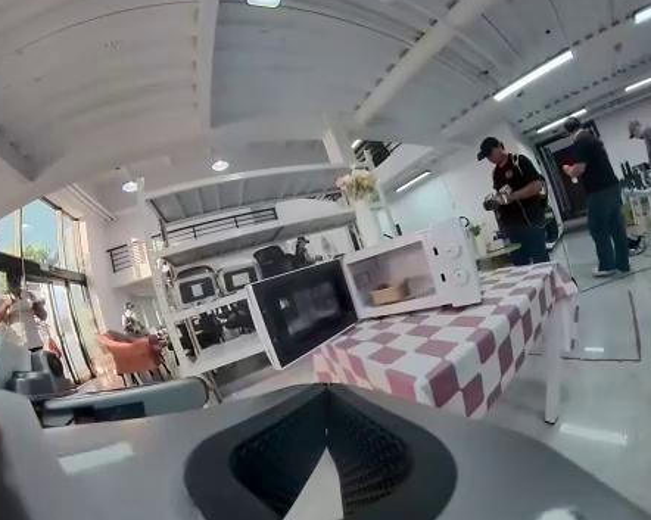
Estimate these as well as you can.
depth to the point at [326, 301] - 71.9 centimeters
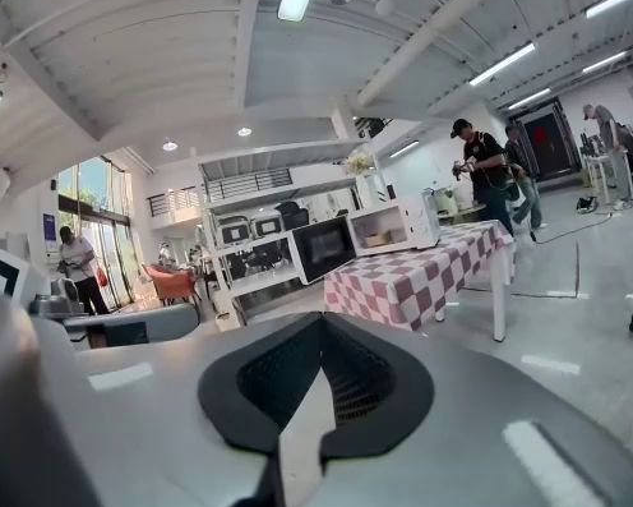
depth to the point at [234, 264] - 279.2 centimeters
